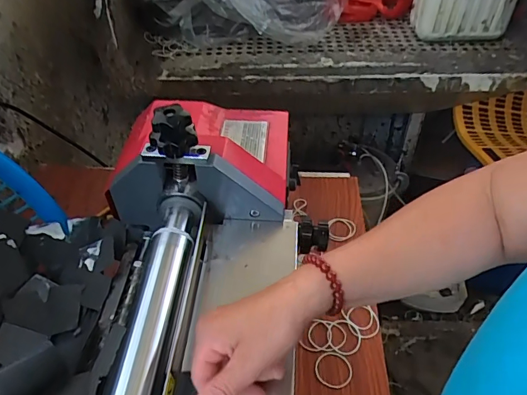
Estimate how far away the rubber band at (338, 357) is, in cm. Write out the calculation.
Edges: (314, 371), (352, 371)
Actual span ≈ 5.1 cm
Span in pixels = 352 − 314 = 38 px
Focal length ≈ 440 px
Distance from the camera = focal length × actual span ÷ span in pixels = 440 × 5.1 ÷ 38 = 59.1 cm
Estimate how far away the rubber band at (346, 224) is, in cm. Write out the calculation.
Edges: (328, 227), (356, 227)
Actual span ≈ 4.8 cm
Span in pixels = 356 − 328 = 28 px
Distance from the camera = focal length × actual span ÷ span in pixels = 440 × 4.8 ÷ 28 = 75.4 cm
